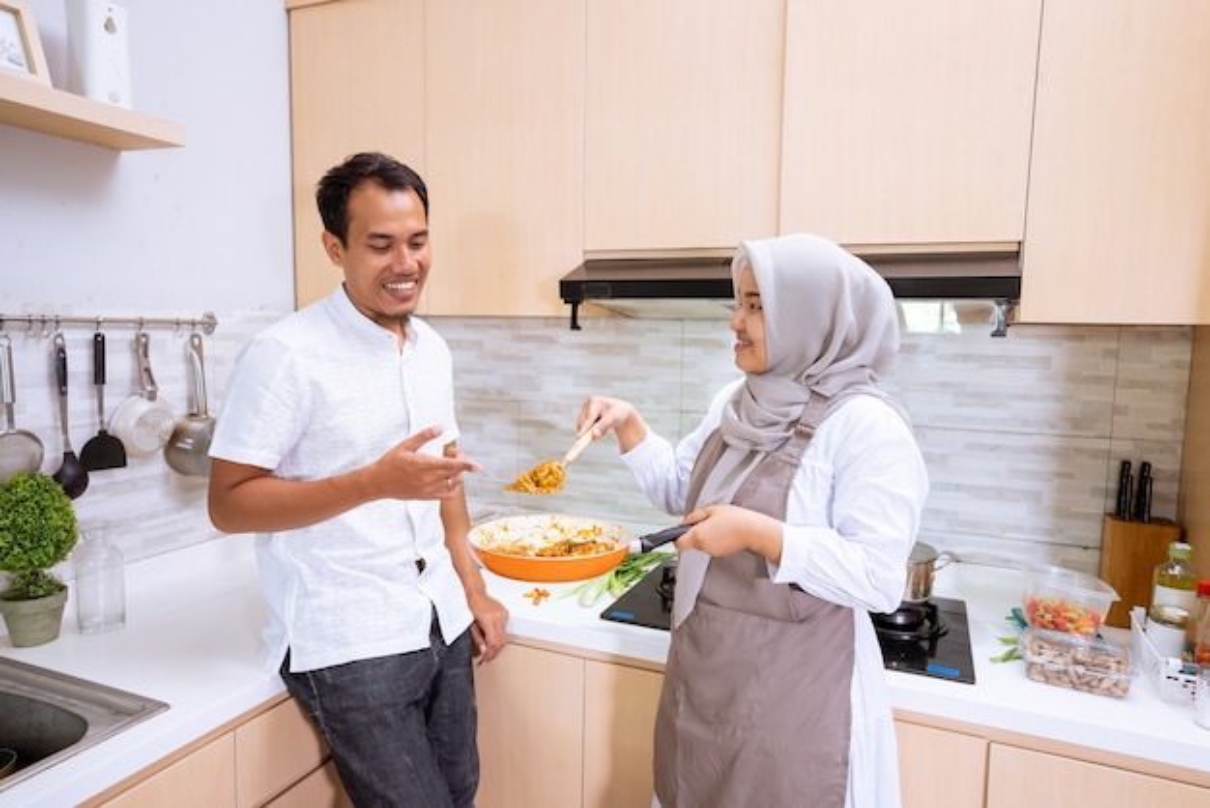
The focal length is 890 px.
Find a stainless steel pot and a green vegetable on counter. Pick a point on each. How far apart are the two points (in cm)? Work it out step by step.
Stainless steel pot: at (194, 424), depth: about 188.0 cm
Green vegetable on counter: at (617, 578), depth: about 186.1 cm
Difference in the image plane: about 95.2 cm
Depth difference = 188.0 - 186.1 = 1.9 cm
Straight-line distance = sqrt(difference in the image plane^2 + depth difference^2) = sqrt(95.2^2 + 1.9^2) = 95.2 cm
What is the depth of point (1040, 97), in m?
1.520
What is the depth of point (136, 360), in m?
1.802
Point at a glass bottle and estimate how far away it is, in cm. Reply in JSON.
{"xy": [1172, 602], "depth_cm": 150.9}
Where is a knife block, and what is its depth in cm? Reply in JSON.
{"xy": [1133, 561], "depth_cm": 171.3}
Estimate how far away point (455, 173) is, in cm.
197.5
